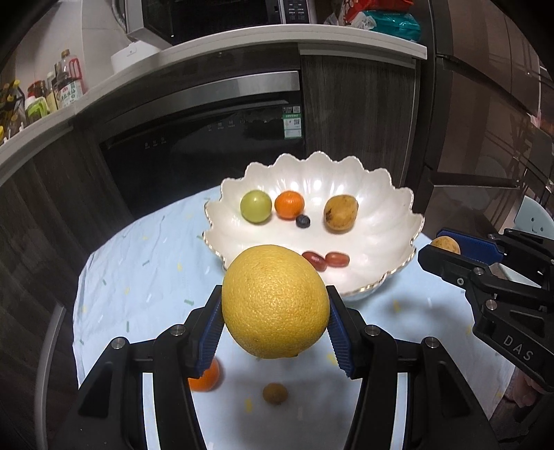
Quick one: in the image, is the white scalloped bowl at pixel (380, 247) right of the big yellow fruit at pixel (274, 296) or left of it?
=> right
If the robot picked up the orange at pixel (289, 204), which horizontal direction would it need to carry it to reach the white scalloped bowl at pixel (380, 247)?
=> right
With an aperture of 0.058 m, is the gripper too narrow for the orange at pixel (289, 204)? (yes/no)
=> no
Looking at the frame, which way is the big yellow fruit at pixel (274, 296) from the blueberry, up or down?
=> down
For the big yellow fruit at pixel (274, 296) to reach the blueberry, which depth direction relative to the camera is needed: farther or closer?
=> farther
